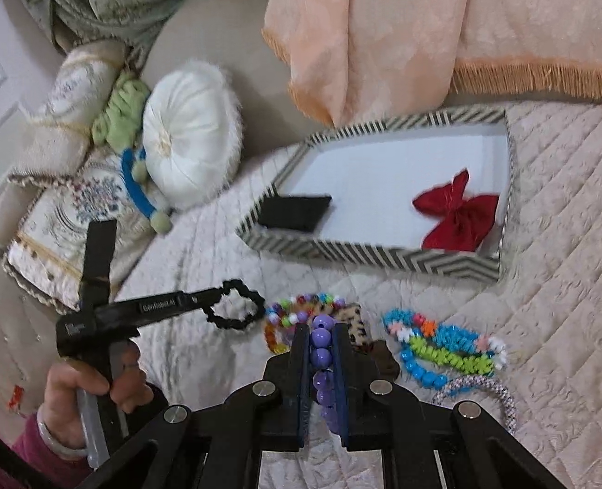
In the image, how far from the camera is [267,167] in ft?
2.001

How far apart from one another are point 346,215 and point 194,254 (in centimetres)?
32.0

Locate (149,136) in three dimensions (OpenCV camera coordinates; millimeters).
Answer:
(-426, -307, 683)

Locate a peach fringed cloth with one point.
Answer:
[451, 14]

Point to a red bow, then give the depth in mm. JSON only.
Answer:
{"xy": [455, 213], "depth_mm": 225}

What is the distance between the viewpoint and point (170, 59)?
0.656 m

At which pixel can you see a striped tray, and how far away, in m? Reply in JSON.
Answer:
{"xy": [358, 255], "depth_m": 0.264}

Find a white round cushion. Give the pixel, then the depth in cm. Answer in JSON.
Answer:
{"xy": [191, 135], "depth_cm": 58.0}

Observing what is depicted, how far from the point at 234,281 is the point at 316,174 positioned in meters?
0.226

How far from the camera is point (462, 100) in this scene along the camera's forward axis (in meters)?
0.361

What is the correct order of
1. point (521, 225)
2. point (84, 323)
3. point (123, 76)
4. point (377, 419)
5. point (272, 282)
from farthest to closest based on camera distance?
point (123, 76) → point (272, 282) → point (521, 225) → point (84, 323) → point (377, 419)

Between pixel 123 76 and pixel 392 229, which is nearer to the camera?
pixel 392 229

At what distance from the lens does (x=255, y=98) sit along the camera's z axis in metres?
0.618

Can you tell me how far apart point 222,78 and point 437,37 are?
0.464 metres

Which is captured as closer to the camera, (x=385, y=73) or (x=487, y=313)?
(x=487, y=313)

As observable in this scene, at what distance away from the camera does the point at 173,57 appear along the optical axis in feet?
2.127

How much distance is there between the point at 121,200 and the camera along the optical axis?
73.4 centimetres

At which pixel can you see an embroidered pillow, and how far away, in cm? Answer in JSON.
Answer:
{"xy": [71, 218], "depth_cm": 66.4}

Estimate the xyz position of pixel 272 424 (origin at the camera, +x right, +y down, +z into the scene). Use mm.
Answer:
(-8, 46, 62)

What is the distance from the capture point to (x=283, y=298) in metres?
0.310

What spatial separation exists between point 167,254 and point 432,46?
65.7 cm

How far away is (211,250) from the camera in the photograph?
492 mm

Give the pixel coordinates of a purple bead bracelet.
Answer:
[323,362]
